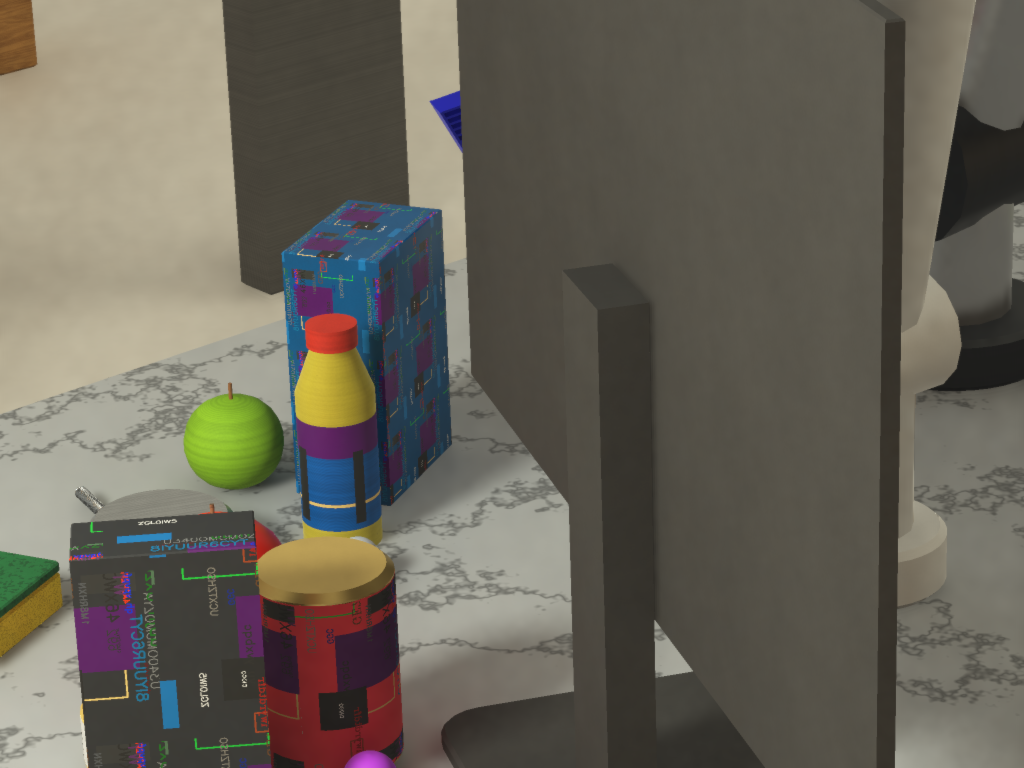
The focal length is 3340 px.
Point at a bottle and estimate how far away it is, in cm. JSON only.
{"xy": [337, 434], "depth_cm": 192.3}
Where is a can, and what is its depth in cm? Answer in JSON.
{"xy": [330, 652], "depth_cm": 166.6}
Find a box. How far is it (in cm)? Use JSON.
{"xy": [394, 324], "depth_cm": 198.4}
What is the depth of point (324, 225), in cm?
201.3
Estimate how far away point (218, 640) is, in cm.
160.2
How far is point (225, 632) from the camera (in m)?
1.60
